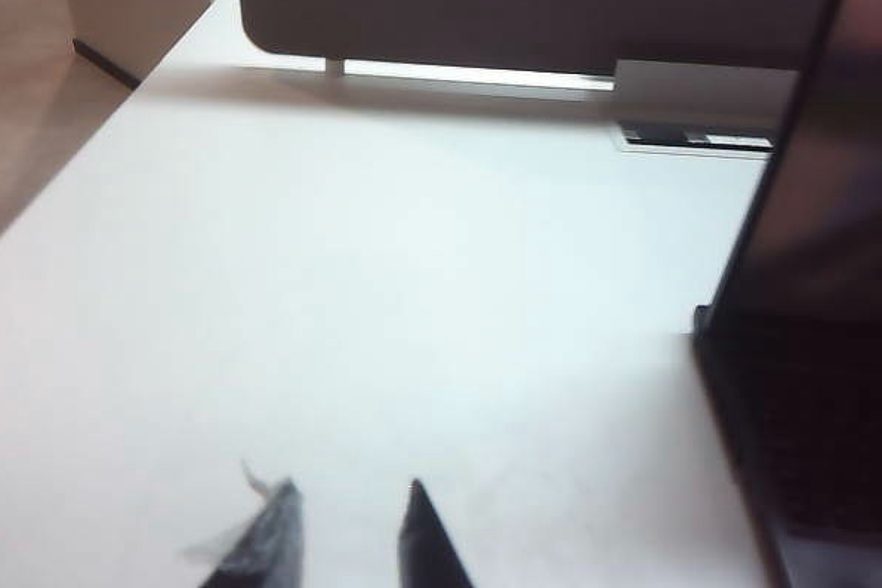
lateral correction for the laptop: Right
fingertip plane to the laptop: 27.5 cm
